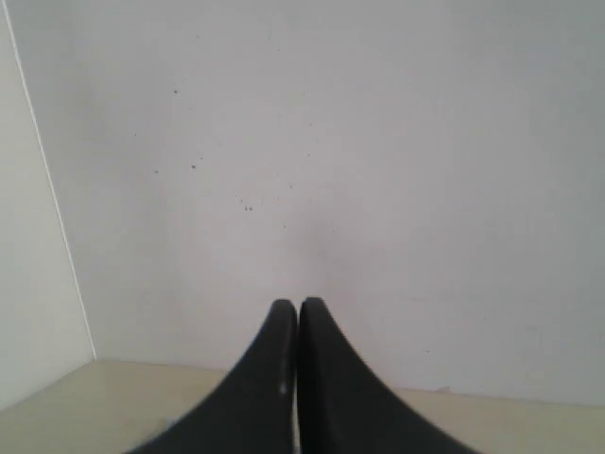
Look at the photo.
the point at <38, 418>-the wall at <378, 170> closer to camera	the wall at <378, 170>
